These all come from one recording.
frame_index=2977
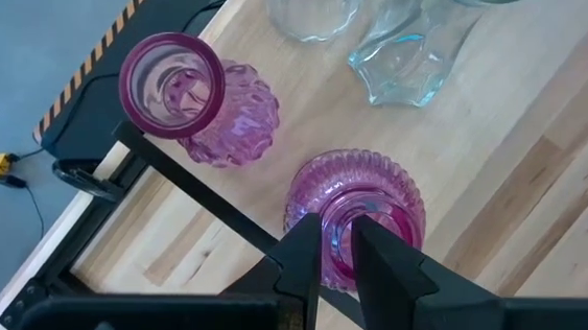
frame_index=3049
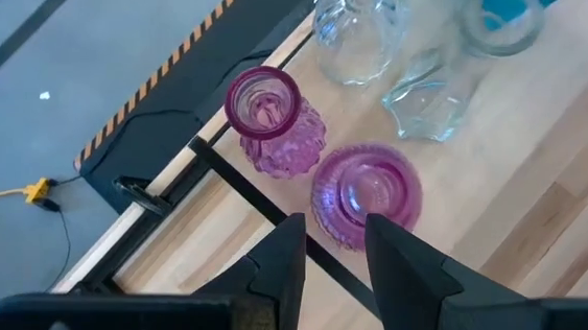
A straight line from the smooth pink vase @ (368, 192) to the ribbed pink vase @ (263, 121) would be 6.0 cm long.
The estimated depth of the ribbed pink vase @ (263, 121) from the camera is 16.5 cm.
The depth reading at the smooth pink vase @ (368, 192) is 14.8 cm.
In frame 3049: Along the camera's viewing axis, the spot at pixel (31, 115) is 141.5 cm out.
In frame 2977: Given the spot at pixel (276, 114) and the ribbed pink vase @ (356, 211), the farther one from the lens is the spot at pixel (276, 114).
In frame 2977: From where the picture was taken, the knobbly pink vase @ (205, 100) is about 12.2 cm away.
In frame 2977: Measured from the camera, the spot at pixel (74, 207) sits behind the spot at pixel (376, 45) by 15.9 cm.
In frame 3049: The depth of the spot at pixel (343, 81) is 27.5 cm.
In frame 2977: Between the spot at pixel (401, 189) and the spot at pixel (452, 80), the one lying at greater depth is the spot at pixel (452, 80).
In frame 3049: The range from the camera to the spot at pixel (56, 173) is 136.1 cm.
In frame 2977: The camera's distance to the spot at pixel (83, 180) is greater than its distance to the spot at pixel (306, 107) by 13.1 cm.
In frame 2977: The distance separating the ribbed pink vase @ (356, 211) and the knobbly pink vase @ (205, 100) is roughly 6.5 cm.
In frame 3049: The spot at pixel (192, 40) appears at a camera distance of 135.5 cm.
